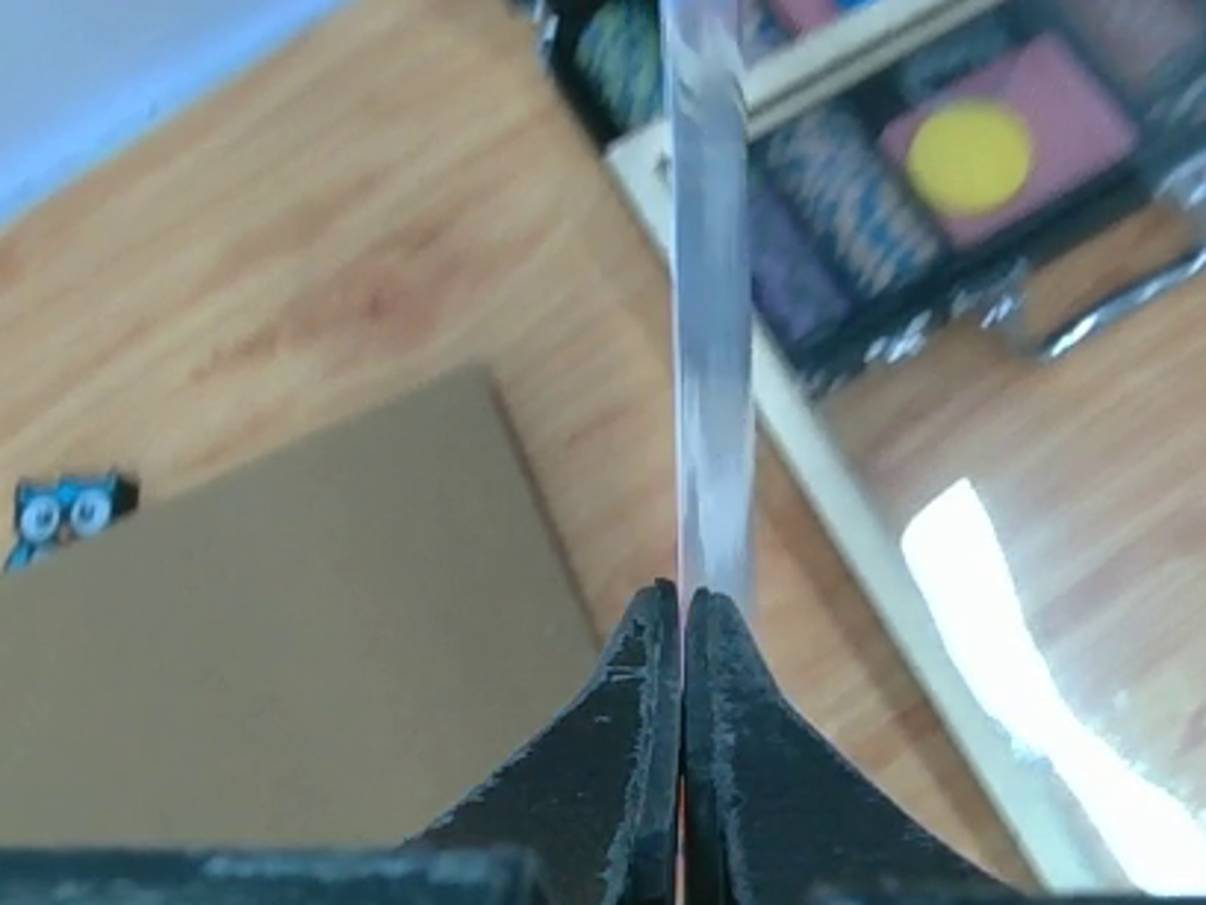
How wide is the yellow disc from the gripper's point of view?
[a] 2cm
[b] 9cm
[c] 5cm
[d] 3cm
c
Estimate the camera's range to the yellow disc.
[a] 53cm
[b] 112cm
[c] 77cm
a
